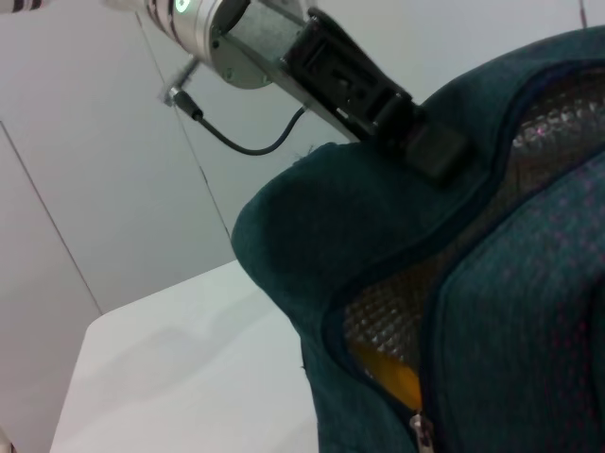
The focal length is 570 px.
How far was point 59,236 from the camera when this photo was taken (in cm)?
133.8

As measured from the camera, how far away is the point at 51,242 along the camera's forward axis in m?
1.340

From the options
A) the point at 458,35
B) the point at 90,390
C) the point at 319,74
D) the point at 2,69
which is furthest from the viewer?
the point at 2,69

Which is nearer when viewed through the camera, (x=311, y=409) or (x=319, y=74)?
(x=319, y=74)

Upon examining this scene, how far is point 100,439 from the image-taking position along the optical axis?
438 millimetres

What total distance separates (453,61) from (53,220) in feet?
3.170

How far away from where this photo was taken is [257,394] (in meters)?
0.431

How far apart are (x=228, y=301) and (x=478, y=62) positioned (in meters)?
0.452

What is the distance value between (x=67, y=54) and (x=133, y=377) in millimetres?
921

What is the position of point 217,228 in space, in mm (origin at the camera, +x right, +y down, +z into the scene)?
(-221, 1, 1386)

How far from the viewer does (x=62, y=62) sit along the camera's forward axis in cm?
121.0

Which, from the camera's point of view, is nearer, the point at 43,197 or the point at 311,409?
the point at 311,409

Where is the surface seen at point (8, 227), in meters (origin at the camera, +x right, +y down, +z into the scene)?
(-0.683, -0.001, 1.313)

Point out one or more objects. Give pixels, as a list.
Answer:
- yellow banana [392, 374]

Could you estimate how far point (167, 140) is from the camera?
129.2 centimetres

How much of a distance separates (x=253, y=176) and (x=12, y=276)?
0.611 m

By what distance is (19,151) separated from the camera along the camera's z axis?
1.260m

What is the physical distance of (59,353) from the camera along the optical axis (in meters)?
1.447
